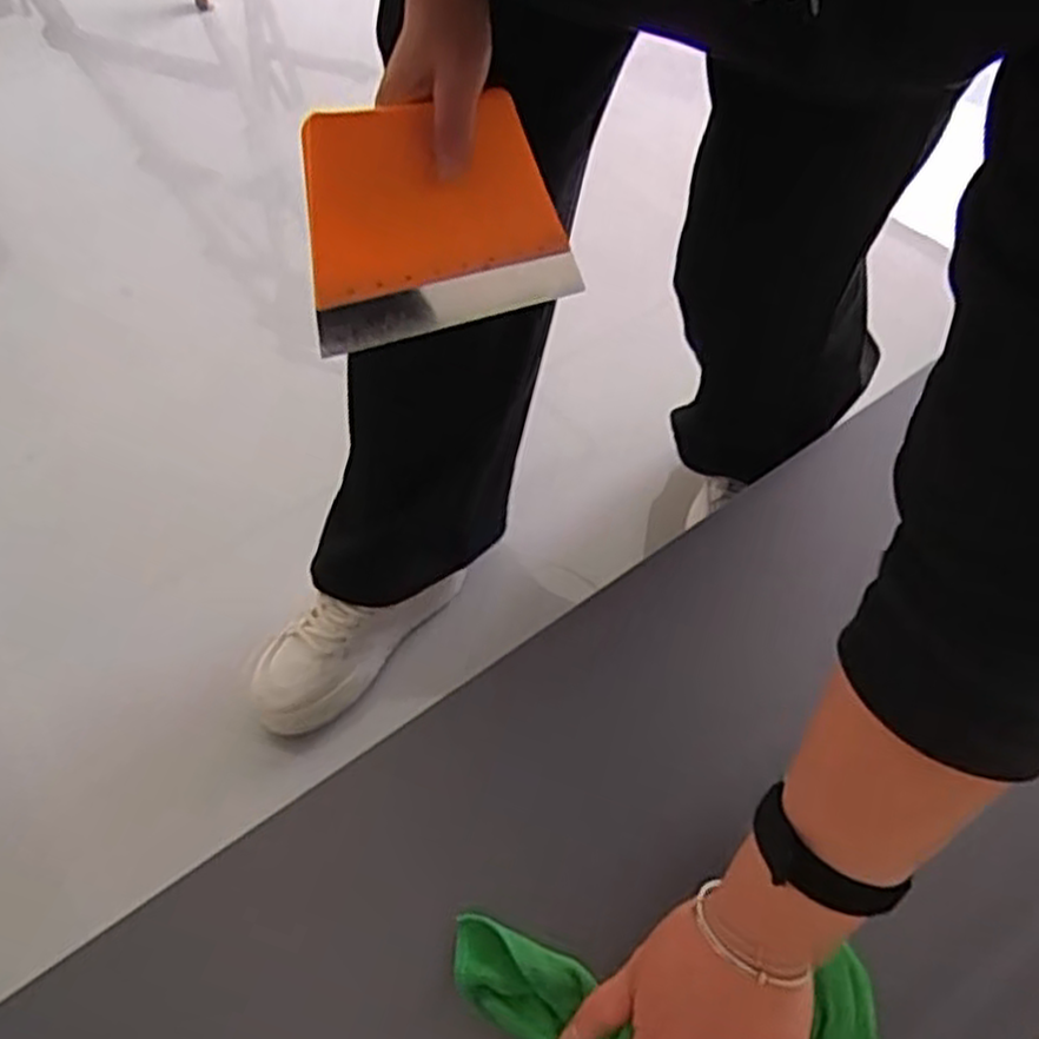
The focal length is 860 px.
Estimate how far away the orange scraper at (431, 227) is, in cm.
49.0
